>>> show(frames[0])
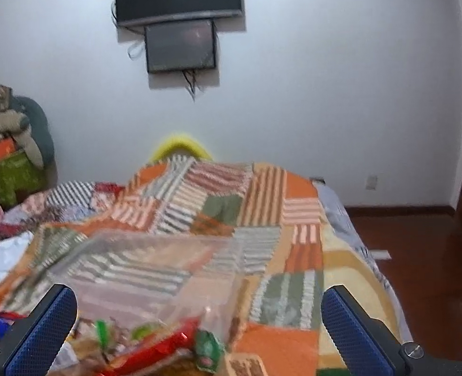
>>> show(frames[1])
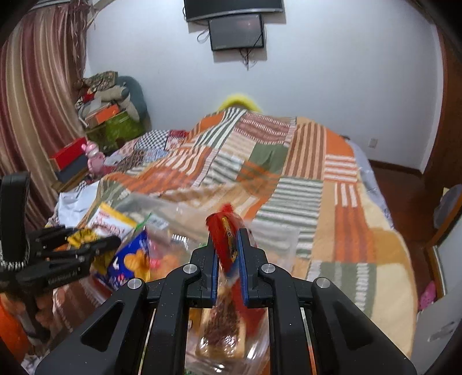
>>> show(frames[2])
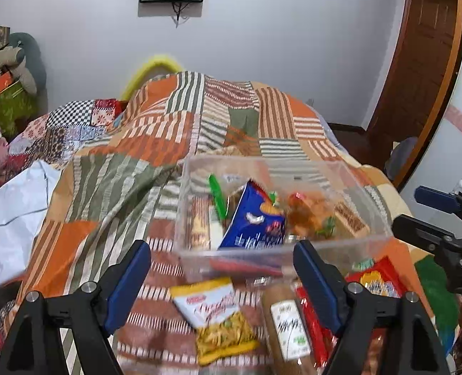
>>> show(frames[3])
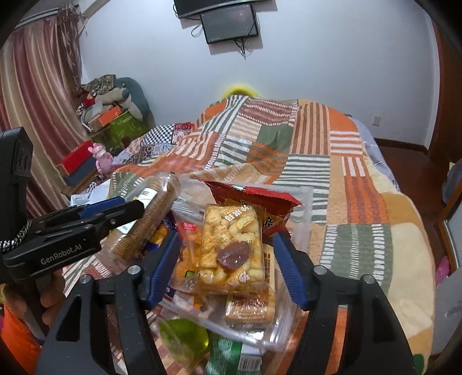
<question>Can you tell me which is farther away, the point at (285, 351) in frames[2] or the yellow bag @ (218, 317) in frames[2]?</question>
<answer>yellow bag @ (218, 317) in frames[2]</answer>
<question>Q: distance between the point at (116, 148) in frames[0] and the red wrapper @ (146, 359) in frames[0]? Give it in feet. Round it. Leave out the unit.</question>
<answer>6</answer>
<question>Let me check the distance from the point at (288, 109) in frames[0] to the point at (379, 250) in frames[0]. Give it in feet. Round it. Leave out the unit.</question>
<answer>3</answer>
